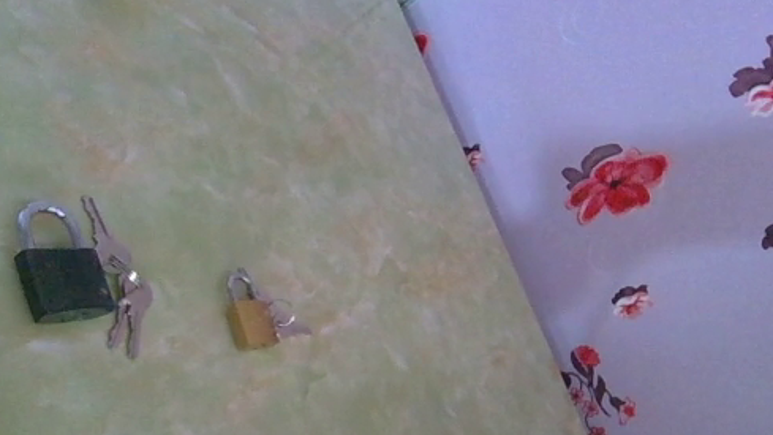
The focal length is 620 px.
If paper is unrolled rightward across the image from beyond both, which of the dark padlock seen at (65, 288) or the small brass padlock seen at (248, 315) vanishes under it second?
the small brass padlock
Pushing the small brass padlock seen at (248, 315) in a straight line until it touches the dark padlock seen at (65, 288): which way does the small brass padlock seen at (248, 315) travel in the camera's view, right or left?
left
